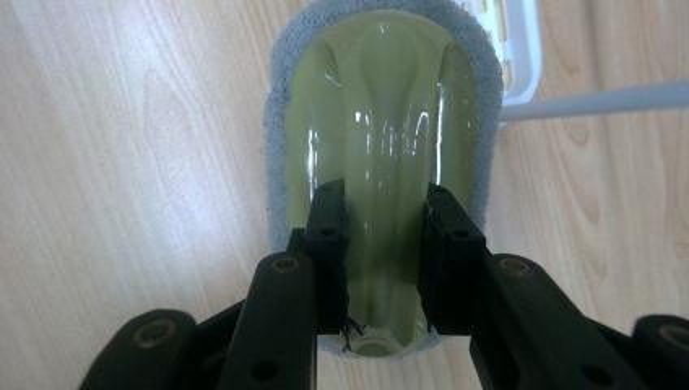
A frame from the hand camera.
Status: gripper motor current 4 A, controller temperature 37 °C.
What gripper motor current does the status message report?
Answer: The reported gripper motor current is 4 A.
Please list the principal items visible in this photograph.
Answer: Black gripper, green scrubber, white basket, grey rod
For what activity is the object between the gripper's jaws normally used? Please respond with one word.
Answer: Cleaning
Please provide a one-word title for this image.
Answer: Grasping
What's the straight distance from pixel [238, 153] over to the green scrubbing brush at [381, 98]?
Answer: 11.1 centimetres.
